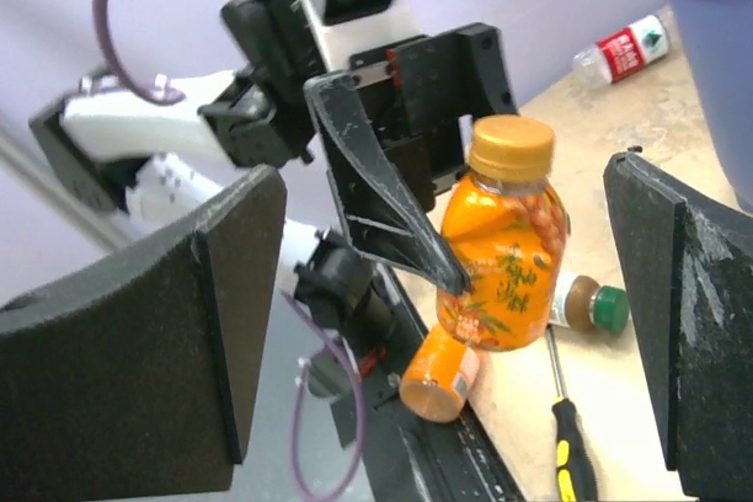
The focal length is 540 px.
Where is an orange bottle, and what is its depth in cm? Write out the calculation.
Position in the image: (438, 379)
Opposite edges: (412, 360), (468, 394)
Size in the image = sqrt((468 - 412)^2 + (394 - 360)^2) = 66 px
Actual size ≈ 6.0 cm
Depth = focal length * actual size / size in the image = 540 * 6.0 / 66 = 49.1 cm
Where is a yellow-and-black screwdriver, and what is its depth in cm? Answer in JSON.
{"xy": [576, 474], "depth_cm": 39.9}
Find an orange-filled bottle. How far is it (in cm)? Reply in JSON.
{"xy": [507, 222], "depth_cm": 24.4}
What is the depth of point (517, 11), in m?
0.841
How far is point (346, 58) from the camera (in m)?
0.284
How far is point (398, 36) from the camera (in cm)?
29.7
